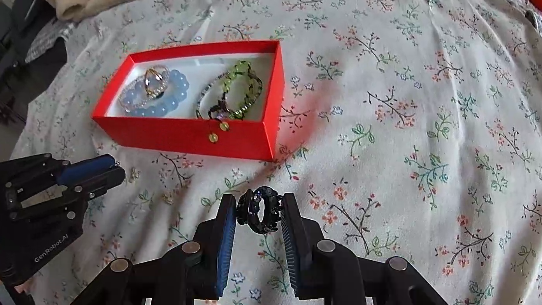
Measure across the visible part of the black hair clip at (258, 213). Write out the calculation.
Actual size ≈ 2.4 cm
Edge pixels: (253, 230), (267, 186)
Apparent size = √((267 − 253)² + (230 − 186)²) = 46 px
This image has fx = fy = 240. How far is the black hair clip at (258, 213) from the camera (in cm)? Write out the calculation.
Distance from the camera = focal length × actual size / apparent size = 240 × 2.4 / 46 = 12.5 cm
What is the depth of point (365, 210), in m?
0.167
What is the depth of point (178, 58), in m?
0.240
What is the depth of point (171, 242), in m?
0.185
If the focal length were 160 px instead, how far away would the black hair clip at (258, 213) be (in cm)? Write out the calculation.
Distance from the camera = focal length × actual size / apparent size = 160 × 2.4 / 46 = 8.3 cm
